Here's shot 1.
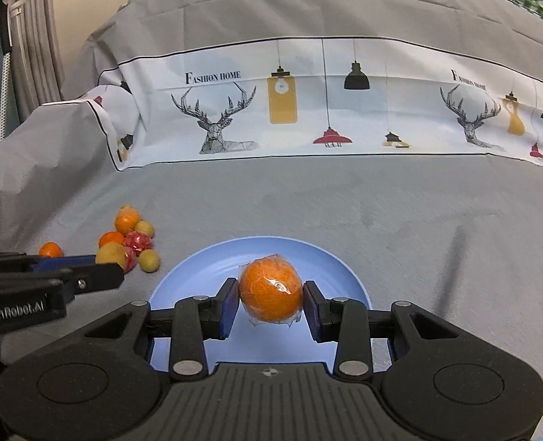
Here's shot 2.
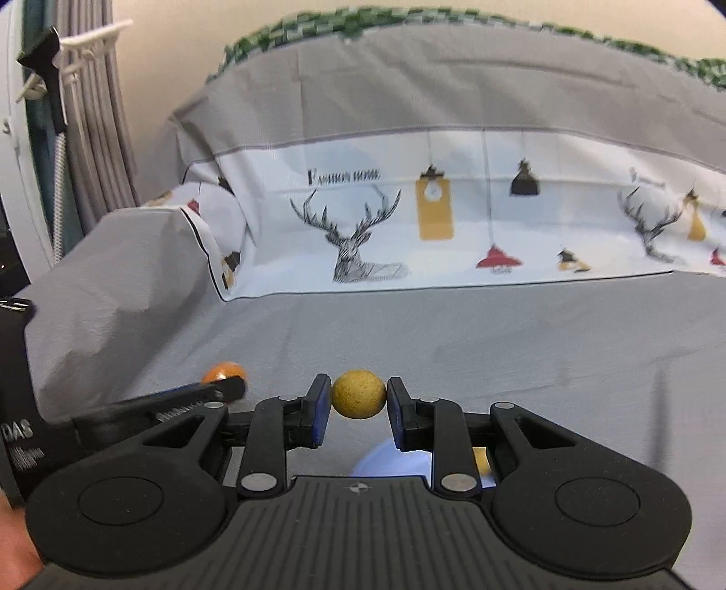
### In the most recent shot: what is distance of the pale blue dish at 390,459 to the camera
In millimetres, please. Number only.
260

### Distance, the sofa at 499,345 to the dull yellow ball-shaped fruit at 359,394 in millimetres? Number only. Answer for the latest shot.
301

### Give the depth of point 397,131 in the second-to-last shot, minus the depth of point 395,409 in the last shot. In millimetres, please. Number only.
456

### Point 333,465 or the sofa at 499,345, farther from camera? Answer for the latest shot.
sofa at 499,345

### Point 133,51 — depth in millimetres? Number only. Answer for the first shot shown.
535

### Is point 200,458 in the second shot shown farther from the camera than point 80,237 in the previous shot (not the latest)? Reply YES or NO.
NO

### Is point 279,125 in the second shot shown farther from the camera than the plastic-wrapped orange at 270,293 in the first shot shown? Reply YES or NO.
YES

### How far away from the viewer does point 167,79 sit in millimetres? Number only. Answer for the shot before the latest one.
568

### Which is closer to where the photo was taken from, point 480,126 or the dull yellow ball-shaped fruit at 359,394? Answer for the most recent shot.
dull yellow ball-shaped fruit at 359,394

